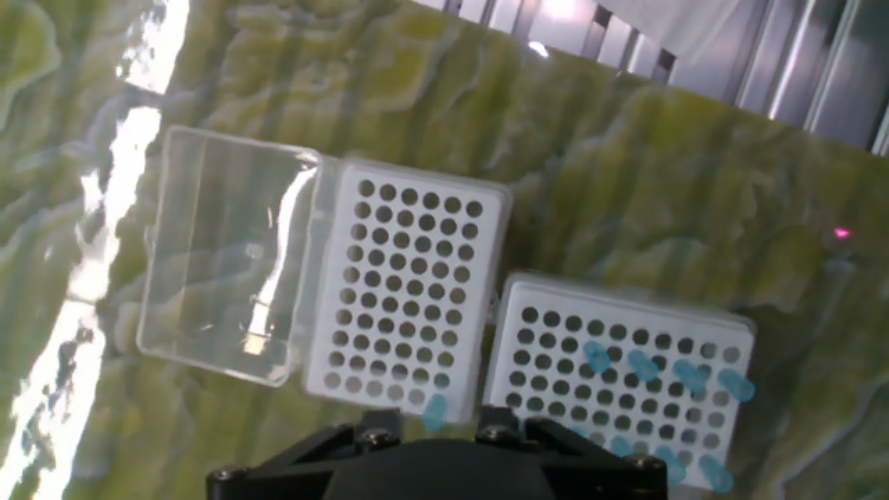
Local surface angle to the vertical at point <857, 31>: 90 deg
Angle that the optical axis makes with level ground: 84 deg
